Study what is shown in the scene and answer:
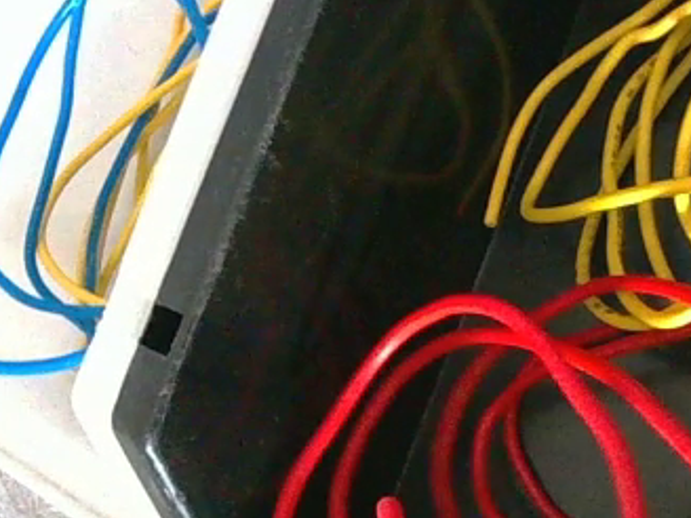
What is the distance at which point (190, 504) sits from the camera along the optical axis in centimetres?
13.4

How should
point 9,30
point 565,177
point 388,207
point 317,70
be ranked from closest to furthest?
point 317,70 → point 388,207 → point 565,177 → point 9,30

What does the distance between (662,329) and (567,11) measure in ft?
0.25

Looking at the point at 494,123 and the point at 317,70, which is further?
the point at 494,123

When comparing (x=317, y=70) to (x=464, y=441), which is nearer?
(x=317, y=70)

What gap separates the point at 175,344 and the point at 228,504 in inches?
1.29

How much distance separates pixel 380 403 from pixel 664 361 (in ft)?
0.19

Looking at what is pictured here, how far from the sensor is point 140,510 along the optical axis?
0.15 m

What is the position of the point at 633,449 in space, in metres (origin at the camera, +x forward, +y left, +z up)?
(0.154, -0.056, -0.037)

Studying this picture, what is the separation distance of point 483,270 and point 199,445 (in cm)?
7.9

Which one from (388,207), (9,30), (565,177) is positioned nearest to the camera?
(388,207)

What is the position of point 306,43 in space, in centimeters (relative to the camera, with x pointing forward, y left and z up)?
(12.8, 0.5, 3.2)

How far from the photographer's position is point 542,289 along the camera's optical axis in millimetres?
173

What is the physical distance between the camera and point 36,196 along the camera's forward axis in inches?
8.86

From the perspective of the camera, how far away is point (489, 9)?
16.0 centimetres

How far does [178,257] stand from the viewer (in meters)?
0.13

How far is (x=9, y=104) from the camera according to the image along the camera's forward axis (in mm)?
225

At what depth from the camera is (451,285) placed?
178 mm

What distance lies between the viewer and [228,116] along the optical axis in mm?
133

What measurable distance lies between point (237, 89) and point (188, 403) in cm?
4.9

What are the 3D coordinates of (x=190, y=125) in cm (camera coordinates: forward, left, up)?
(13.7, 2.4, 2.1)

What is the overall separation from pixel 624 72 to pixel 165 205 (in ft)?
0.33

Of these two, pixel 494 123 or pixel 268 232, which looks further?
pixel 494 123
